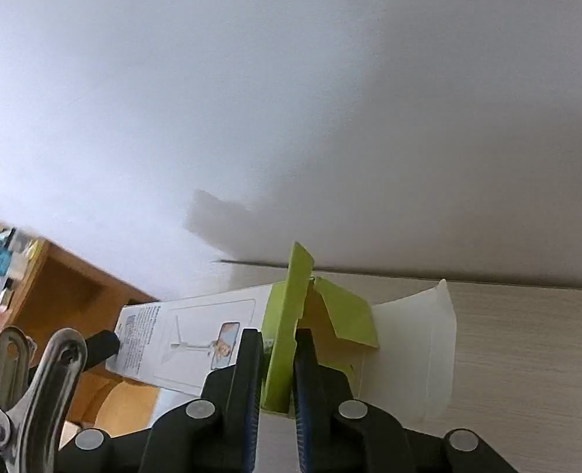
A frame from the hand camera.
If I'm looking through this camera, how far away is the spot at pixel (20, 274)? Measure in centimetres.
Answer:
86.4 cm
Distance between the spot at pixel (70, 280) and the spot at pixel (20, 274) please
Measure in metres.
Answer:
0.377 m
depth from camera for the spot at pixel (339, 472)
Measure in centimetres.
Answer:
6.4 cm
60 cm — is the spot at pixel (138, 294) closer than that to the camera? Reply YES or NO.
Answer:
NO
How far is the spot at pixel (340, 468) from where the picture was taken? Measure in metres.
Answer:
0.064 m
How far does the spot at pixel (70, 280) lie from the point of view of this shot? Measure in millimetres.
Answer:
1232 mm
